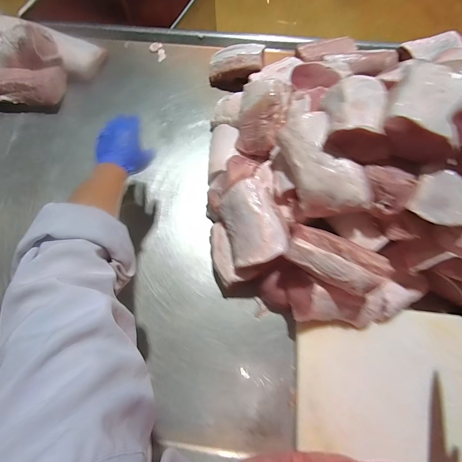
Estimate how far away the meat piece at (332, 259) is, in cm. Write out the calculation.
Edge pixels: (291, 233), (390, 279)
True size ≈ 18.9 cm
Size in pixels = sqrt((390 - 291)^2 + (279 - 233)^2) = 109 px
Focal length ≈ 280 px
Depth = focal length * true size / size in pixels = 280 * 18.9 / 109 = 48.6 cm
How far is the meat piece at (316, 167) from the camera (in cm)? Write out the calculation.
Edge pixels: (306, 112), (343, 213)
True size ≈ 20.1 cm
Size in pixels = sqrt((343 - 306)^2 + (213 - 112)^2) = 108 px
Depth = focal length * true size / size in pixels = 280 * 20.1 / 108 = 52.1 cm
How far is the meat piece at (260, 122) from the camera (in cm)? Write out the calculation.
Edge pixels: (270, 78), (254, 156)
True size ≈ 19.0 cm
Size in pixels = sqrt((270 - 254)^2 + (156 - 78)^2) = 80 px
Depth = focal length * true size / size in pixels = 280 * 19.0 / 80 = 66.5 cm
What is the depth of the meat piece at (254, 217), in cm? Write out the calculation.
Edge pixels: (242, 180), (265, 263)
True size ≈ 17.4 cm
Size in pixels = sqrt((265 - 242)^2 + (263 - 180)^2) = 86 px
Depth = focal length * true size / size in pixels = 280 * 17.4 / 86 = 56.7 cm
